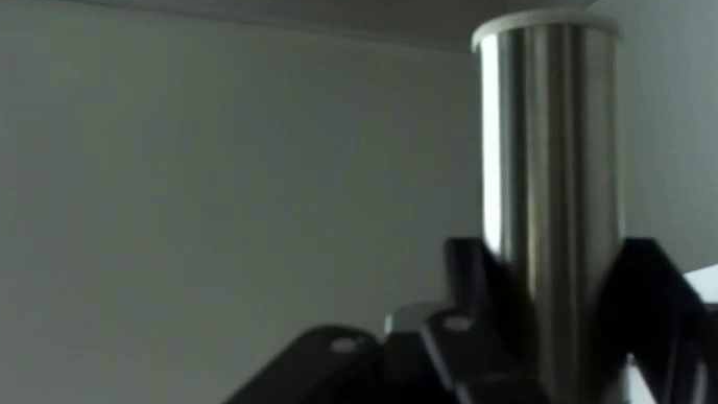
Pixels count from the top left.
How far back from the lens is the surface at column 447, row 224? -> 36.7in.
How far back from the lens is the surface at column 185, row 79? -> 32.9in.
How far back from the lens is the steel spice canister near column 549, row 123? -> 5.8in.
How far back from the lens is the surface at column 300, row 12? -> 35.3in.
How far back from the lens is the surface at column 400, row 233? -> 35.5in.
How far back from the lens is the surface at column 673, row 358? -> 5.2in.
